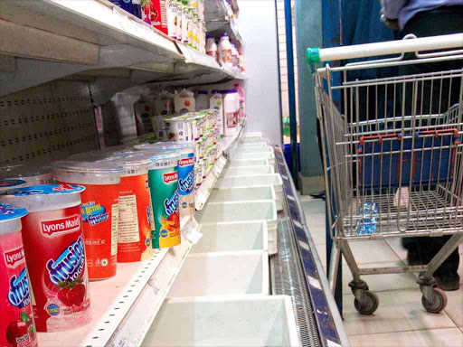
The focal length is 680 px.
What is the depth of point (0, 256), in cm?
64.8
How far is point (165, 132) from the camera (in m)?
1.427
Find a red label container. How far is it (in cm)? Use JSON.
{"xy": [96, 211], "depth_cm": 84.6}
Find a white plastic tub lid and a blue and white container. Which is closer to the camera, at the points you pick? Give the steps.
White plastic tub lid: pixel (87, 173), depth ~ 86.6 cm
Blue and white container: pixel (182, 172), depth ~ 113.1 cm
Comparison: 86.6 < 113.1
Answer: white plastic tub lid
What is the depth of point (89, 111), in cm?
151.9
